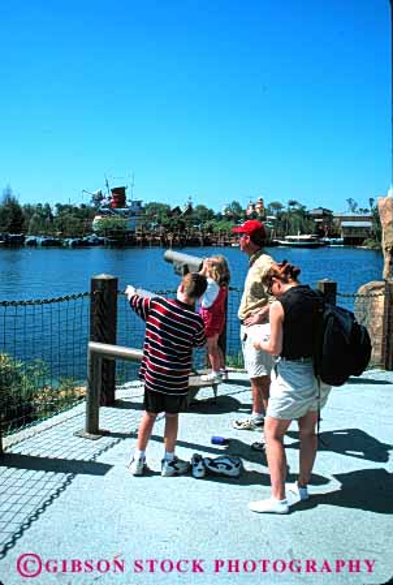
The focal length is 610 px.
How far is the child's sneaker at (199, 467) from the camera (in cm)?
385.7
